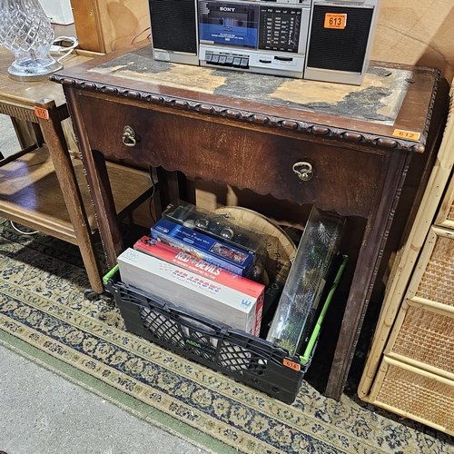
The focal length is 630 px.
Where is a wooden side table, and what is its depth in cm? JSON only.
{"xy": [261, 143], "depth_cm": 118.9}
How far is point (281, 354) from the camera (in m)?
1.372
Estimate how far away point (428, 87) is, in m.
1.240
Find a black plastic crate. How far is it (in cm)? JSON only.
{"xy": [212, 341], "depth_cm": 146.7}
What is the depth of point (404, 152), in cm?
109.5
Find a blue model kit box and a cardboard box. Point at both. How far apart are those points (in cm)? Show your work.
Blue model kit box: at (203, 247), depth ≈ 148.6 cm
Cardboard box: at (192, 291), depth ≈ 140.9 cm
Gap across the image ≈ 10.1 cm
Depth gap = 148.6 − 140.9 = 7.7 cm
Straight-line distance = √(gap across the image² + depth gap²) = √(10.1² + 7.7²) = 12.7 cm
